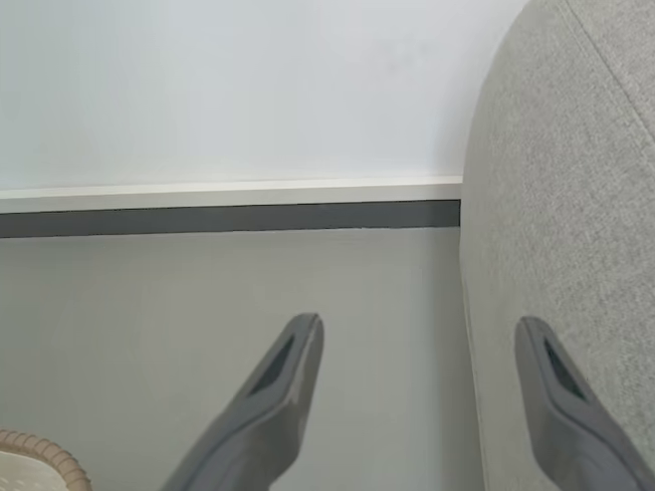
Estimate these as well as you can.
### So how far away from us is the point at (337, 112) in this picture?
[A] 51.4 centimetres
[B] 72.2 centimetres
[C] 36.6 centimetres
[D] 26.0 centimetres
A

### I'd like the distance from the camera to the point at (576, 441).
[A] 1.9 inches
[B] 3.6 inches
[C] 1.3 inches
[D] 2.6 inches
D

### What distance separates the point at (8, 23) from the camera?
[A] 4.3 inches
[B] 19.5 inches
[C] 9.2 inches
B

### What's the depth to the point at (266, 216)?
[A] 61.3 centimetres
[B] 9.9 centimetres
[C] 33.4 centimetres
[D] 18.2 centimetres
A

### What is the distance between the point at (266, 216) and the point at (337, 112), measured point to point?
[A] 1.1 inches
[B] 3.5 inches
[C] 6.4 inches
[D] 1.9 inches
C

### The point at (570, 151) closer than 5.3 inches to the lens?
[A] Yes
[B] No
B

